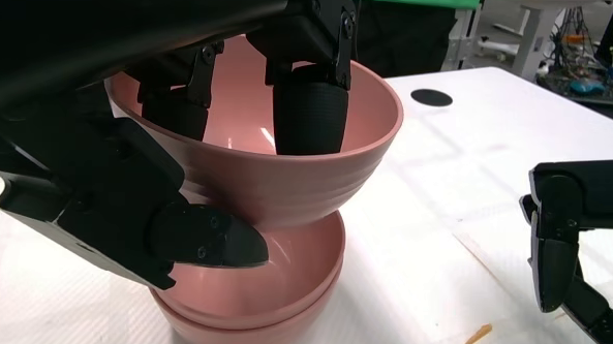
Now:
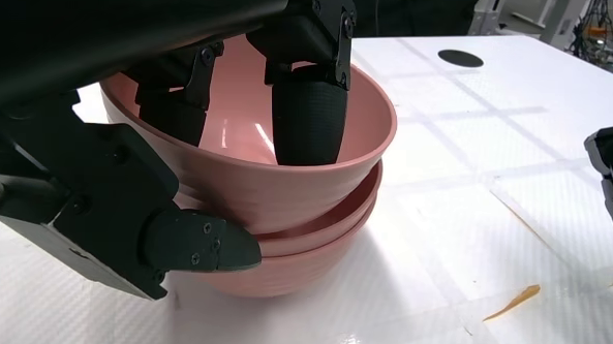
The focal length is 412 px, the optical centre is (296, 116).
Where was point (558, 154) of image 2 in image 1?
[517, 192]
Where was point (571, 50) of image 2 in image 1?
[551, 59]
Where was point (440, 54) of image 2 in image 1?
[413, 94]
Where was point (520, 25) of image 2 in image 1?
[501, 35]
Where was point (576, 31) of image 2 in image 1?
[555, 40]
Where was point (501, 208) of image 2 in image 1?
[463, 251]
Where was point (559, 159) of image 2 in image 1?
[517, 197]
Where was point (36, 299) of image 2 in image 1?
out of view
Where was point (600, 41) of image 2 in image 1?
[579, 47]
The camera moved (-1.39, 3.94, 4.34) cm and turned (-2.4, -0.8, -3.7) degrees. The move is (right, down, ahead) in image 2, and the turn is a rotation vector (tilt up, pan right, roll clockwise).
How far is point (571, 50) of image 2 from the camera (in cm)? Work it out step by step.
Match in image 1: (551, 59)
Lens distortion: small
Without the rotation = (551, 59) rotated by (2.4, 0.8, 3.7) degrees = (564, 58)
Parallax in y = 58 − 50 = 8 px, too small to triangulate
Estimated depth ≈ 261.9 cm
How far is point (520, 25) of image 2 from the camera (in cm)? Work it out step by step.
Match in image 1: (501, 35)
Lens distortion: small
Without the rotation = (501, 35) rotated by (2.4, 0.8, 3.7) degrees = (515, 30)
Parallax in x = 515 − 520 = -5 px, too small to triangulate
Estimated depth ≈ 321.0 cm
